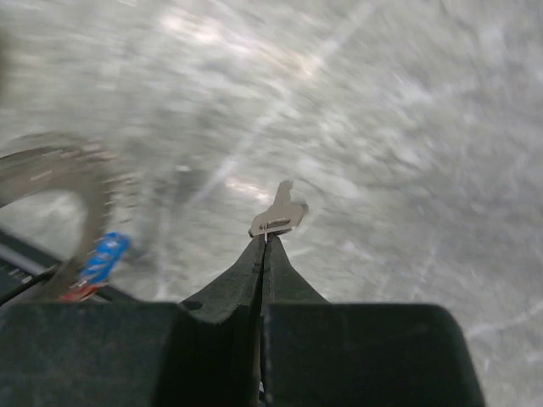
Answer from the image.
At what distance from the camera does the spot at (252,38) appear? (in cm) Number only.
23.5
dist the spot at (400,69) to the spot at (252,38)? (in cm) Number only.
10.4
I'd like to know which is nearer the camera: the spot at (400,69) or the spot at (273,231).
spot at (273,231)
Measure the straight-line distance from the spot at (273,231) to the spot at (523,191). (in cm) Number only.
17.8
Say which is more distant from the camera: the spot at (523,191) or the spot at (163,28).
spot at (163,28)
